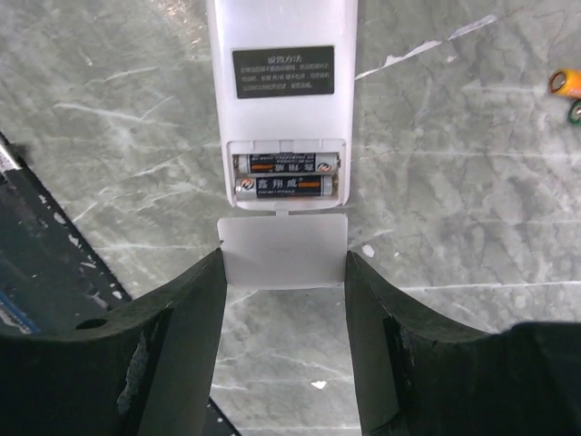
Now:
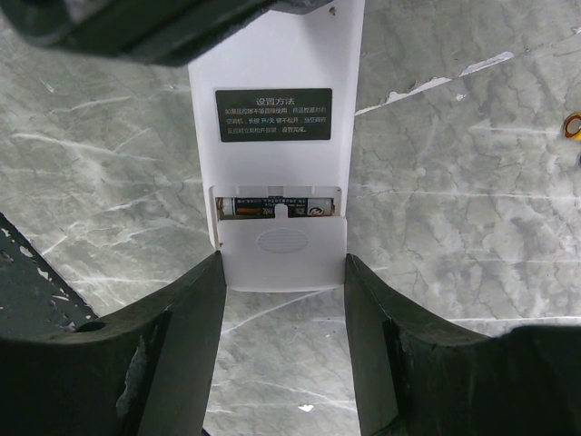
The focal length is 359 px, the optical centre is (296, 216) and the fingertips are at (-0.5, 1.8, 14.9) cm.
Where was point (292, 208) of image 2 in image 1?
[302, 164]
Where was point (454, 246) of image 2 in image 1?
[455, 207]
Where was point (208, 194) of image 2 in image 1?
[225, 151]
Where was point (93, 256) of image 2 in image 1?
[120, 222]
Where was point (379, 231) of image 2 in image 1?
[383, 192]
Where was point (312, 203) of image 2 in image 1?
[320, 158]
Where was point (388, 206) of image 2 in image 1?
[390, 167]
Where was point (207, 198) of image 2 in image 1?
[225, 155]
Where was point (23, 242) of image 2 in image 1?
[57, 208]
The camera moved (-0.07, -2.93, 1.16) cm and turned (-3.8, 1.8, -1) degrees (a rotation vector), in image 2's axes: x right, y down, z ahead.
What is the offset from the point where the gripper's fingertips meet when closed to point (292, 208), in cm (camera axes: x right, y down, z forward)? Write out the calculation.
Match in image 1: (302, 164)
Lens distortion: small
Without the rotation = (302, 164) rotated by (3.8, -1.8, 1) degrees = (292, 139)
Parallax in y = 139 - 208 = -69 px
Pixels from centre = 139 - 216 = -77 px
Depth = (focal length · move down - pixels from centre · move ahead) / parallax = (359 · (-2.93) - (-77) · 1.16) / (-69) = (-1051.87 - (-89.32)) / (-69) = -962.55 / (-69) = 13.9 cm
Right of the camera = (x - centre x) · depth / focal length = (292 - 296) · 13.9 / 359 = -0.2 cm
Down from the camera = (y - centre y) · depth / focal length = (208 - 216) · 13.9 / 359 = -0.3 cm
From the fingertips = (right, down, depth) - fingertips = (-0.2, -0.3, 13.9) - (-0.5, 1.8, 14.9) = (0.3, -2.1, -1.0) cm
Between the fingers? no
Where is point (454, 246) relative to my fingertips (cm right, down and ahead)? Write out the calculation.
Match in image 1: (455, 207)
Lens distortion: small
Without the rotation = (455, 207) rotated by (3.8, -1.8, 1) degrees = (443, 186)
Parallax in y = 186 - 246 = -60 px
Pixels from centre = 186 - 216 = -30 px
Depth = (focal length · move down - pixels from centre · move ahead) / parallax = (359 · (-2.93) - (-30) · 1.16) / (-60) = (-1051.87 - (-34.8)) / (-60) = -1017.07 / (-60) = 17.0 cm
Right of the camera = (x - centre x) · depth / focal length = (454 - 296) · 17.0 / 359 = 7.5 cm
Down from the camera = (y - centre y) · depth / focal length = (246 - 216) · 17.0 / 359 = 1.4 cm
From the fingertips = (right, down, depth) - fingertips = (7.5, 1.4, 17.0) - (-0.5, 1.8, 14.9) = (8.0, -0.4, 2.1) cm
Between the fingers? no
